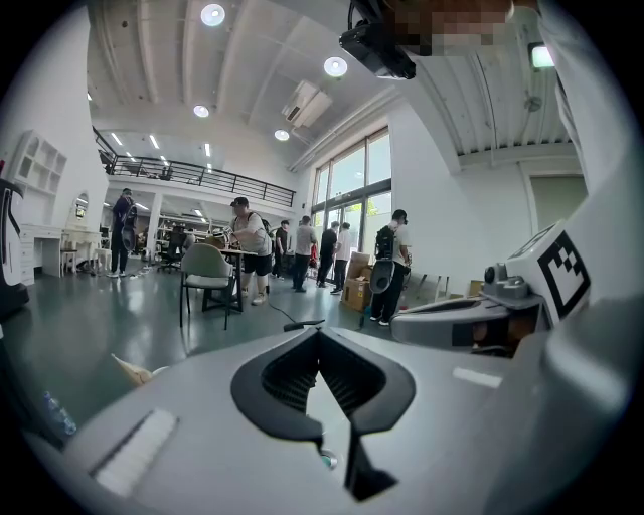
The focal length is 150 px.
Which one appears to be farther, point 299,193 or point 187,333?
point 299,193

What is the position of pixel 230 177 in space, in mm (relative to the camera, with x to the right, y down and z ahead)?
(-3560, -3165, 5281)

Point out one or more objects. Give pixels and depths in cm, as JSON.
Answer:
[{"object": "chair", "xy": [207, 271], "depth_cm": 113.0}]

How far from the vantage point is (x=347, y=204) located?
4401 millimetres

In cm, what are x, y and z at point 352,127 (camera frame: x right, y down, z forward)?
(110.5, -415.9, 400.0)

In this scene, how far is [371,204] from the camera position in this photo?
3785 mm

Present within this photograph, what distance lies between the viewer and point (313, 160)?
5.601m

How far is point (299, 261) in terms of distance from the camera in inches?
127.84

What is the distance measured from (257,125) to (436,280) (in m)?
8.022

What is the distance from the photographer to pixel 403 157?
106.04 inches

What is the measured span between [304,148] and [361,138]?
3158mm

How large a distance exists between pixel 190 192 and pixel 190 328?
5334 mm

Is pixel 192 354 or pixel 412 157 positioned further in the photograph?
pixel 412 157

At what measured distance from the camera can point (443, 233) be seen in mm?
2053

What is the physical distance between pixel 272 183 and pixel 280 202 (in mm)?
941

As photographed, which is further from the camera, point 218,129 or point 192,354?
point 218,129

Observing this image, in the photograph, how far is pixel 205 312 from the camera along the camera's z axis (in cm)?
146.0

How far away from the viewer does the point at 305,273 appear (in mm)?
3338
